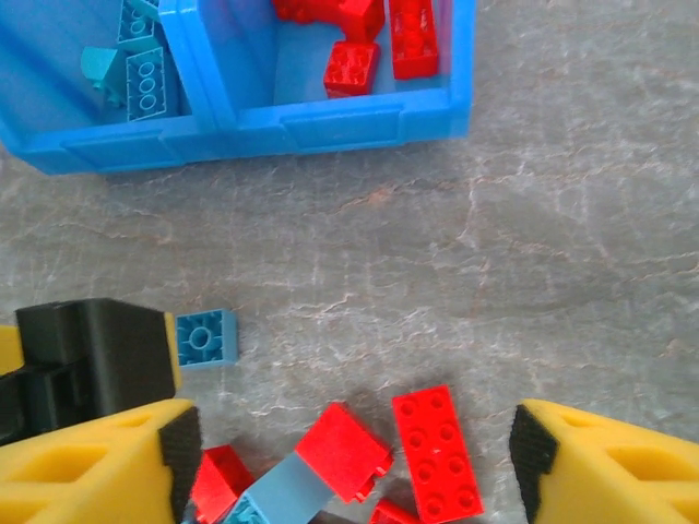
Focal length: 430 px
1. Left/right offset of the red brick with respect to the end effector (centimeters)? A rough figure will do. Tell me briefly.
4 centimeters to the right, approximately.
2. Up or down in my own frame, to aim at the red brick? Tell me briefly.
Down, toward the red brick.
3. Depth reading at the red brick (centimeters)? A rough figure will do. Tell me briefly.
I'd estimate 22 centimeters.
